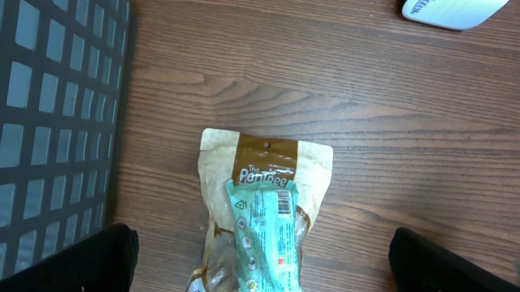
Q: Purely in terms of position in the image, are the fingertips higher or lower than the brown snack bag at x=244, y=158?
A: Lower
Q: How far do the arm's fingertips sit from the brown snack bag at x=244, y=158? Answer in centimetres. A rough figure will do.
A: 20
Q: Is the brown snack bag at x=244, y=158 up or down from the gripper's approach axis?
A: down
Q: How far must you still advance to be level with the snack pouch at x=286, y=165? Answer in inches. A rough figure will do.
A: 7
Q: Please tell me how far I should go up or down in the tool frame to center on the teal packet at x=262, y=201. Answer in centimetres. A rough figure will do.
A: down by 9
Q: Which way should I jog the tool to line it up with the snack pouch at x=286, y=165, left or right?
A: right
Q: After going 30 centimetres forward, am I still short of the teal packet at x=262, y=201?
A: No
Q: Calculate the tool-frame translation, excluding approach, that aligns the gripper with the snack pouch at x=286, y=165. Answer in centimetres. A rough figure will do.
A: right by 3 and down by 8
